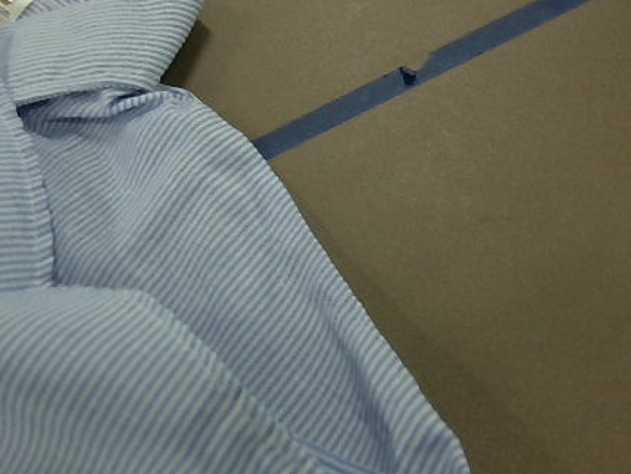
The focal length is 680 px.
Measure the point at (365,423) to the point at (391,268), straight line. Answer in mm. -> Roughly 46 mm.
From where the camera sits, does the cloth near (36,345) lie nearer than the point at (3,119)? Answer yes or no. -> Yes.
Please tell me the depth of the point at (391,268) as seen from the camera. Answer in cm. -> Roughly 20.5 cm.
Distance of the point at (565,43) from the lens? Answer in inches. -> Roughly 9.0 in.
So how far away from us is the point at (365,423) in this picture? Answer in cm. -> Roughly 18.6 cm.
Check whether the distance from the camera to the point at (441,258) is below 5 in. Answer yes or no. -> No.
